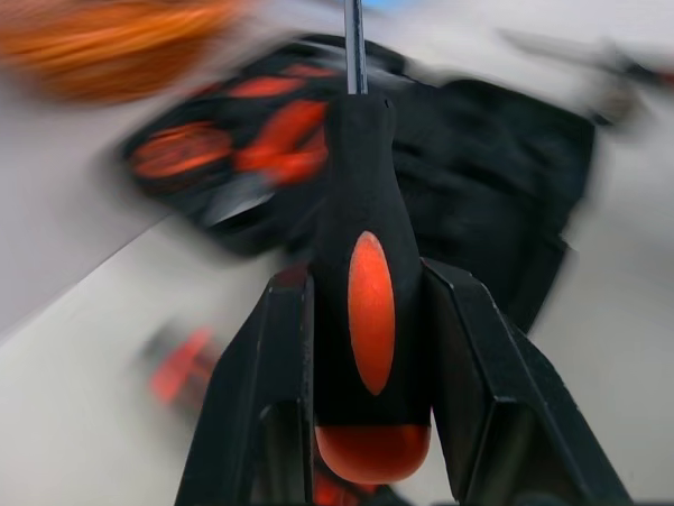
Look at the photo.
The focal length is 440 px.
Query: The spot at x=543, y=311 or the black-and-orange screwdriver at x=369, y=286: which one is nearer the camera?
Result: Between the spot at x=543, y=311 and the black-and-orange screwdriver at x=369, y=286, the one more in the foreground is the black-and-orange screwdriver at x=369, y=286.
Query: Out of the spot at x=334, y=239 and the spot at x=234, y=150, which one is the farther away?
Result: Of the spot at x=334, y=239 and the spot at x=234, y=150, the more remote from the camera is the spot at x=234, y=150.
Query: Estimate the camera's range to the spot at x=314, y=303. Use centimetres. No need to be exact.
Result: The depth of the spot at x=314, y=303 is 8 cm.
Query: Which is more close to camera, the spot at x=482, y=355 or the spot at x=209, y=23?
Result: In this photo, of the spot at x=482, y=355 and the spot at x=209, y=23, the one closer to the camera is the spot at x=482, y=355.
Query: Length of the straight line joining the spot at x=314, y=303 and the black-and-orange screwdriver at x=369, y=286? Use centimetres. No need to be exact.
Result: Measured in 3D, the distance from the spot at x=314, y=303 to the black-and-orange screwdriver at x=369, y=286 is 1 cm.
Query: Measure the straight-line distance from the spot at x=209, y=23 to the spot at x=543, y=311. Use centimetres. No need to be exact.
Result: A straight line from the spot at x=209, y=23 to the spot at x=543, y=311 would be 30 cm long.
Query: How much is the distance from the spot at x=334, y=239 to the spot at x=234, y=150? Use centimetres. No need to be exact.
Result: Straight-line distance, the spot at x=334, y=239 to the spot at x=234, y=150: 23 cm.
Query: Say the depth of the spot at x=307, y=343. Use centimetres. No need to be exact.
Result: Along the camera's viewing axis, the spot at x=307, y=343 is 7 cm out.
